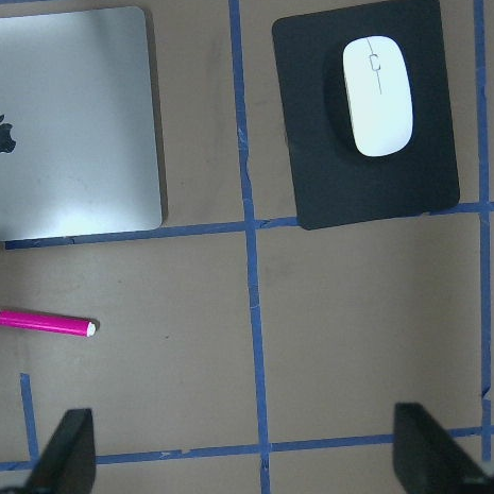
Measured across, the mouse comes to 0.061 meters.
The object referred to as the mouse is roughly 0.112 meters long.
